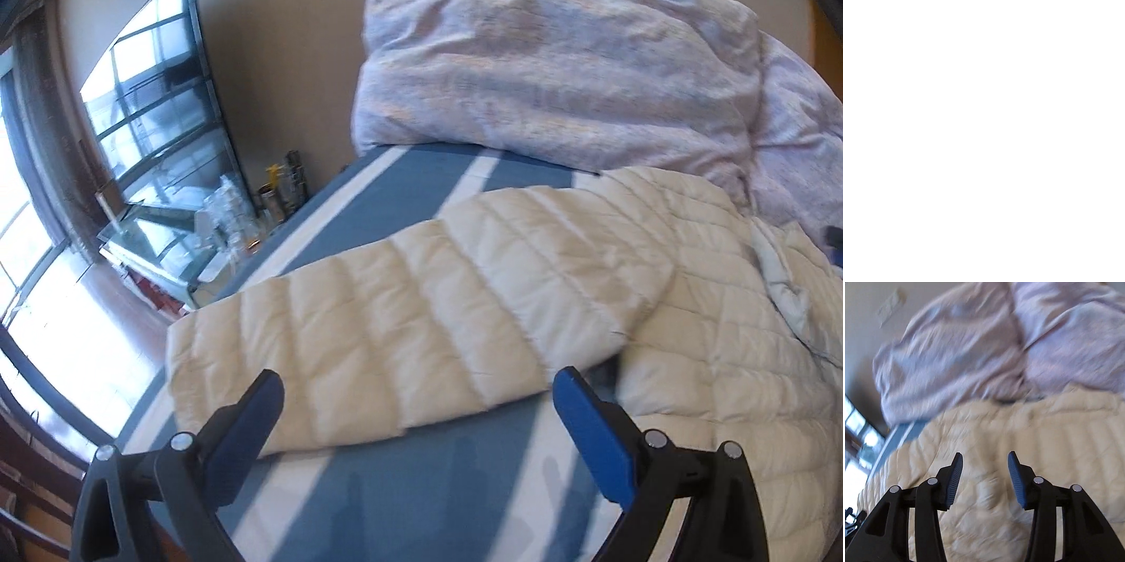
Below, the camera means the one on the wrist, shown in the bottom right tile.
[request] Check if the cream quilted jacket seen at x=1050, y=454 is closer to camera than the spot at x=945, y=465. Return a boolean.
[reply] True
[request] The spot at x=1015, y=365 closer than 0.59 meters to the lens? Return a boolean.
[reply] True
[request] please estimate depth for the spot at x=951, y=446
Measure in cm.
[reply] I'd say 26.1 centimeters.
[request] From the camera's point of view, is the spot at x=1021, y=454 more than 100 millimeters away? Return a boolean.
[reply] True
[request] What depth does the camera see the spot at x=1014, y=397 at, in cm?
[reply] 31.1 centimeters, roughly.
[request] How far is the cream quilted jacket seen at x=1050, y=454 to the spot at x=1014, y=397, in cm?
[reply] I'd say 17.1 centimeters.
